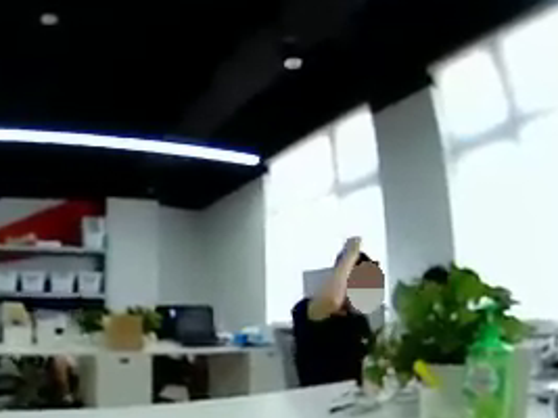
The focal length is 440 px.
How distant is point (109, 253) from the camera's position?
198.64 inches

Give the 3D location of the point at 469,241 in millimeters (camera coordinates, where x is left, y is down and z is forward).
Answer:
(-1277, 157, 2706)

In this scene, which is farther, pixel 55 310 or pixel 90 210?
pixel 90 210

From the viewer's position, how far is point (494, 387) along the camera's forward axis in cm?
71.0

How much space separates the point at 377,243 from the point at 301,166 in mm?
1286

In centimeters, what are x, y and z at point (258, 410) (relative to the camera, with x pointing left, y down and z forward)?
(3.7, 51.8, 105.0)

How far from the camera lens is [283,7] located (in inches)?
104.13

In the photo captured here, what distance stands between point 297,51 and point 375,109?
2.654 feet

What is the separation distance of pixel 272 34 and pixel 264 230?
7.722 ft

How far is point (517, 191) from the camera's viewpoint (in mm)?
2432

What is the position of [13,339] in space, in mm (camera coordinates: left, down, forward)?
(1886, 912, 2605)

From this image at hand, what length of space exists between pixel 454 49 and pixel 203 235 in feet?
13.647

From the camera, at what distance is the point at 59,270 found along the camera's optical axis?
15.096ft

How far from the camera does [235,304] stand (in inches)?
197.37

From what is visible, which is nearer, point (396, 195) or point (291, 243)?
point (396, 195)

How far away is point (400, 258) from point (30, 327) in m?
2.791

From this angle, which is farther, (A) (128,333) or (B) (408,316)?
(A) (128,333)

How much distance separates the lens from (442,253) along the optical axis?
2.841 meters

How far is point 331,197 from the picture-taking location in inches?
155.40

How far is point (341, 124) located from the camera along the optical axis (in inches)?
153.57

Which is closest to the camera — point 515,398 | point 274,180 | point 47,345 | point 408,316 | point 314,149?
point 515,398

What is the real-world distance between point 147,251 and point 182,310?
2.123 m

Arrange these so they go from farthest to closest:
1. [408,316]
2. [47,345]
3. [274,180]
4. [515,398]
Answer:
1. [274,180]
2. [47,345]
3. [408,316]
4. [515,398]
